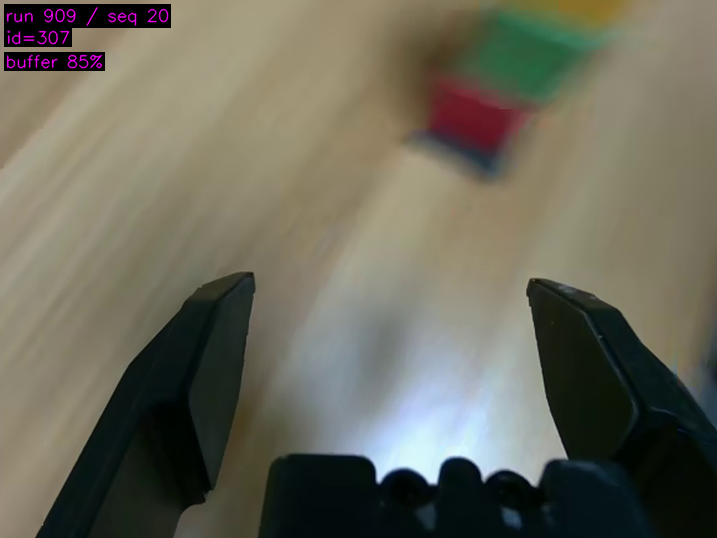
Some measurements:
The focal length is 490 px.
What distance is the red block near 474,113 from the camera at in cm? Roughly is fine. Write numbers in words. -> twenty-one centimetres
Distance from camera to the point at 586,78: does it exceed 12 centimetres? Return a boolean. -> true
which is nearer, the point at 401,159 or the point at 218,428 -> the point at 218,428
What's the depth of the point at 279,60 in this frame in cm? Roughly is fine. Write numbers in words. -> twenty-three centimetres
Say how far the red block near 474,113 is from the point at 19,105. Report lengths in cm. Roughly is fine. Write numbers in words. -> nineteen centimetres
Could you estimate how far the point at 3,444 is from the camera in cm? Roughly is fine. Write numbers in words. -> eighteen centimetres
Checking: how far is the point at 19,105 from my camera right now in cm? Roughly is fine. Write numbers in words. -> twenty-one centimetres
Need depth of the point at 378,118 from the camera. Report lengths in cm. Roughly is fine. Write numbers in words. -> twenty-three centimetres
